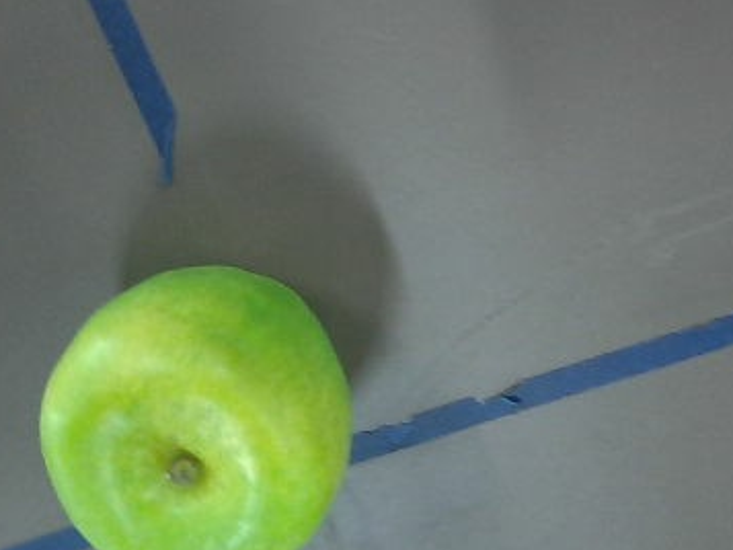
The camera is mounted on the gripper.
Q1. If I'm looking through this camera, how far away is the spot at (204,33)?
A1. about 10.4 inches

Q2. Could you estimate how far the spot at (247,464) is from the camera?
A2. about 9.4 inches

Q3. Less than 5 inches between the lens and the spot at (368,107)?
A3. nope

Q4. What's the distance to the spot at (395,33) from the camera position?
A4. about 10.2 inches

